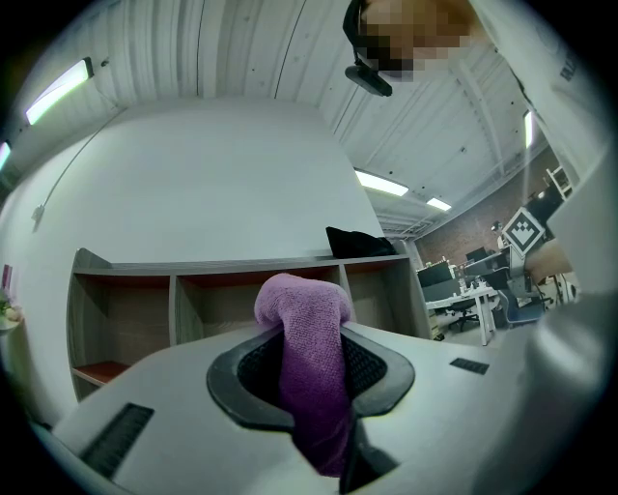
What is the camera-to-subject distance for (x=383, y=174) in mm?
2175

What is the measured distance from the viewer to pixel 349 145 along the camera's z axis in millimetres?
1635

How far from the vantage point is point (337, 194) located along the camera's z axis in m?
0.603

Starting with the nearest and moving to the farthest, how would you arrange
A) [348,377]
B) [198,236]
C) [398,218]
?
[348,377] < [198,236] < [398,218]

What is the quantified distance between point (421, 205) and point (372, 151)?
2.463 metres

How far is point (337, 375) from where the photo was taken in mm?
70

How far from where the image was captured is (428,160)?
6.149 feet

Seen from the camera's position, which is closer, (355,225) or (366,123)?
(355,225)

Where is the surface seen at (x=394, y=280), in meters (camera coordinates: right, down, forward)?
(0.285, 0.111, 0.436)

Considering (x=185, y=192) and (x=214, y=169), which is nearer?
(x=185, y=192)

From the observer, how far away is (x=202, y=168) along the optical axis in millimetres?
446

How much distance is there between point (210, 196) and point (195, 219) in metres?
0.098

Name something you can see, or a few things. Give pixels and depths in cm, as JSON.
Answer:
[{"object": "cloth", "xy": [306, 371], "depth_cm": 7.0}]

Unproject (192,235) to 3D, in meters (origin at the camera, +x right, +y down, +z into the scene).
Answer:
(-0.325, -0.034, 0.347)

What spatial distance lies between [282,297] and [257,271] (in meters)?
0.162

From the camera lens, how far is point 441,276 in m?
1.743

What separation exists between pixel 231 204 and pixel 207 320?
341 millimetres

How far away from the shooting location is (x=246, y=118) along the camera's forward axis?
0.693 metres
